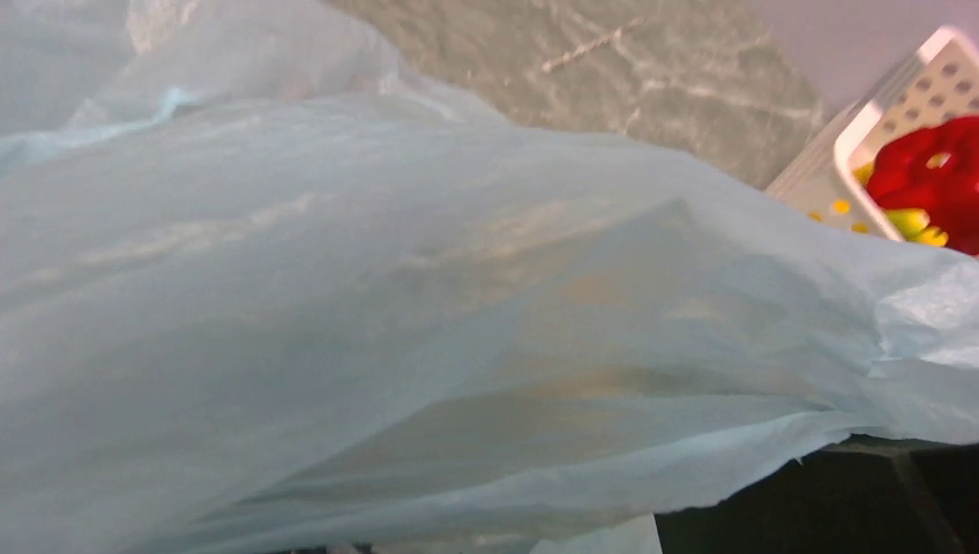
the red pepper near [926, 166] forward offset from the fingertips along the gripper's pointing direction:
15 cm.
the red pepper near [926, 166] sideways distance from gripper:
25 cm to the right.
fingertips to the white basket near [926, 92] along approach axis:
25 cm.
